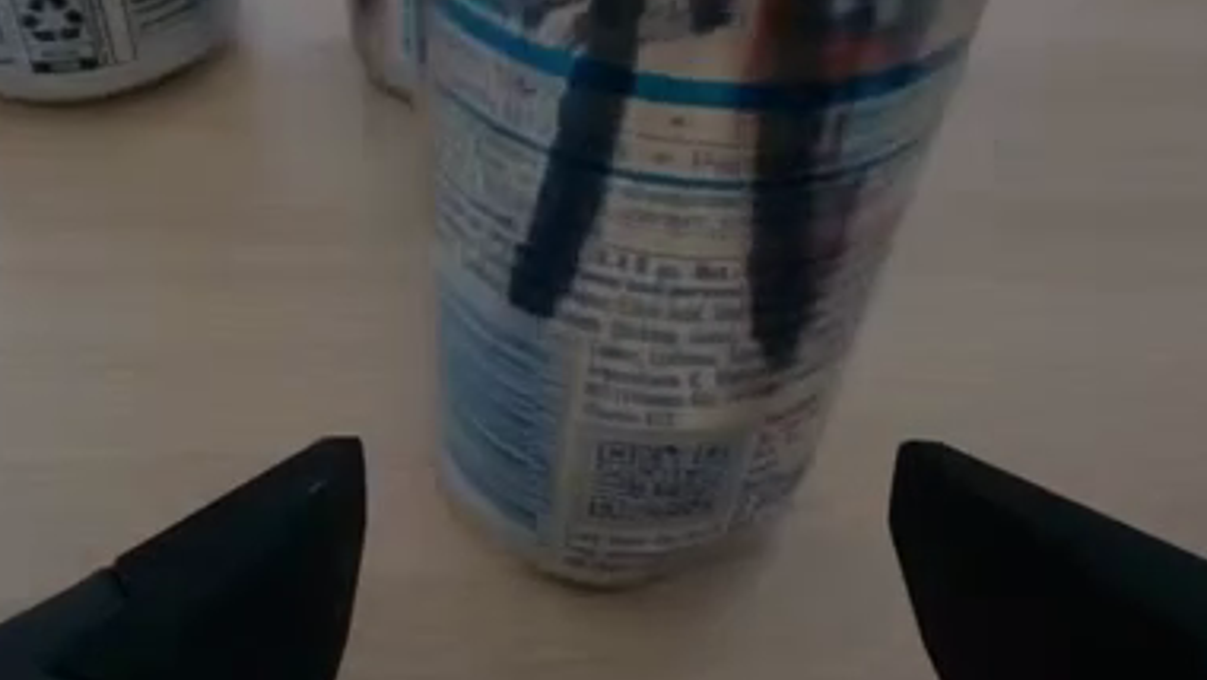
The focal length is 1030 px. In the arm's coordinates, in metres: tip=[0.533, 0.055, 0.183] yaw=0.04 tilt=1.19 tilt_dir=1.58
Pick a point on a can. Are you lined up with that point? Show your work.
Can: pixel (681, 211)
Spot straight below the gripper: (638, 494)
Offset right in the picture: about -0.002 m
Offset up in the picture: about -0.001 m
Picture right, in the arm's axes = (cos(yaw), sin(yaw)) = (cos(0.04), sin(0.04)) = (0.999, 0.040)
Picture up, in the arm's axes = (-sin(yaw), cos(yaw)) = (-0.040, 0.999)
Move = offset right * picture right + offset up * picture up = -0.002 * (0.999, 0.040) + (-0.001) * (-0.040, 0.999) = (-0.002, -0.001) m
Target = tip + move = (0.533, 0.055) + (-0.002, -0.001) = (0.531, 0.054) m
Distance to move = sqrt((-0.002)^2 + (-0.001)^2) = 0.002 m
Lined up (within 0.02 m)? 0.002 < 0.02, so yes
